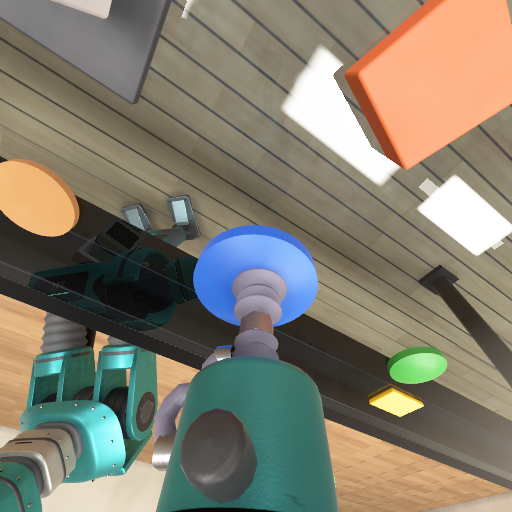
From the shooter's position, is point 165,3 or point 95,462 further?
point 95,462

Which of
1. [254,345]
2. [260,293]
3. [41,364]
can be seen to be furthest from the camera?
[41,364]

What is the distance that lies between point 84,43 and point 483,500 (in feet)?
15.905

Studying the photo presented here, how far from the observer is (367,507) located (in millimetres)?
3376

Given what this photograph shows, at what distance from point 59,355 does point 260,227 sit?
0.733 metres

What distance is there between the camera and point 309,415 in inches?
2.41

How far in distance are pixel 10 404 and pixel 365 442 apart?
3.007 m

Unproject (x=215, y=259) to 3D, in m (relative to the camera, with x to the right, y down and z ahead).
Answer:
(-0.018, 0.002, 0.114)

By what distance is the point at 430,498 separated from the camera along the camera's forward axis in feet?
10.048

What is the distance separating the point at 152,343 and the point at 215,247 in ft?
0.804

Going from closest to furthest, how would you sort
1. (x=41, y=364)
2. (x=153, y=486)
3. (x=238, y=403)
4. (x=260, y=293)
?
(x=238, y=403) < (x=260, y=293) < (x=41, y=364) < (x=153, y=486)

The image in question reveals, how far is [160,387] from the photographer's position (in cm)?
188.3

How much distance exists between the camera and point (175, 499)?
0.160ft

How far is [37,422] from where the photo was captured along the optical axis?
53.0 centimetres

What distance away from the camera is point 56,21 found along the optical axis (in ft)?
0.441

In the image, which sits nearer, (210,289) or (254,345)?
(254,345)

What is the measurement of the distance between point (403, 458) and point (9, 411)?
3534 millimetres

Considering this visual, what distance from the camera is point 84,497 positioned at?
2.357 meters

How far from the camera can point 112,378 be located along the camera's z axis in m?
0.622

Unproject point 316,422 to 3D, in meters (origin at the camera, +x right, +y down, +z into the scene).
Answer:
(0.014, 0.040, 0.062)

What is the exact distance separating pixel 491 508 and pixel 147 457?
12.480 ft

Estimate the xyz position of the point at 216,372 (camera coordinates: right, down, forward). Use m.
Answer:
(-0.010, 0.030, 0.067)
